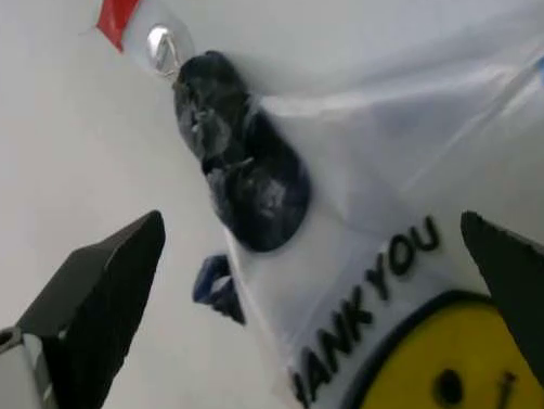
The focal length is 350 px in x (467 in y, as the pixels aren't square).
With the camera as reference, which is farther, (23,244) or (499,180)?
(23,244)

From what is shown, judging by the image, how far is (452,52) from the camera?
17.6cm

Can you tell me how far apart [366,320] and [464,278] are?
58 millimetres

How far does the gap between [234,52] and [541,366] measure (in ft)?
0.647

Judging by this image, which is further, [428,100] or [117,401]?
[117,401]

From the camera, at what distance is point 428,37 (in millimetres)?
178

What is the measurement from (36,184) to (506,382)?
0.434 meters

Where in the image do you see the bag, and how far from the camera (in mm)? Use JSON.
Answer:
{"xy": [408, 322], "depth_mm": 208}

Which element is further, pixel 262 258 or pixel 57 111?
pixel 57 111

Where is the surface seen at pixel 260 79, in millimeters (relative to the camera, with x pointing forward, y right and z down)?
(226, -7, -59)

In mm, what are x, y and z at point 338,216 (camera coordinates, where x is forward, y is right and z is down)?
(219, 41, 5)

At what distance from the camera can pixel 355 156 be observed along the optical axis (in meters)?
0.196

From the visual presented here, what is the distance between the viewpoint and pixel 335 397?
209 mm

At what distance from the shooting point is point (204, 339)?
0.346m

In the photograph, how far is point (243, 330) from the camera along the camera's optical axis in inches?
12.42

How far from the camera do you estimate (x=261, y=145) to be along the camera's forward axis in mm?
219

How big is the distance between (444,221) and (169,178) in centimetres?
20.6

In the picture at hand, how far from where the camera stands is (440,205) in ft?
0.597
